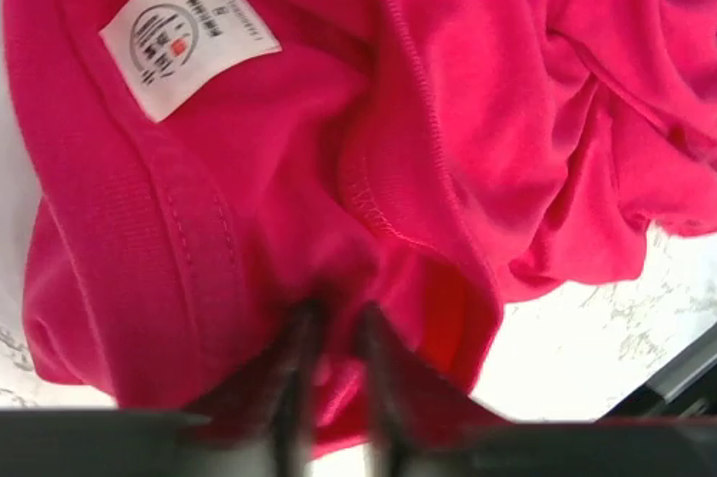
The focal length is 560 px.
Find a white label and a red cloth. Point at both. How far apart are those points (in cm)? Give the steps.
White label: at (188, 27), depth ≈ 11.4 cm
Red cloth: at (508, 83), depth ≈ 14.6 cm
Difference in the image plane ≈ 7.5 cm
Depth difference = 14.6 - 11.4 = 3.2 cm
Distance = √(difference in the image plane² + depth difference²) = √(7.5² + 3.2²) = 8.2 cm
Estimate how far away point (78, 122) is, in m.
0.109
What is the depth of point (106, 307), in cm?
10.9
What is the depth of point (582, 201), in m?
0.209
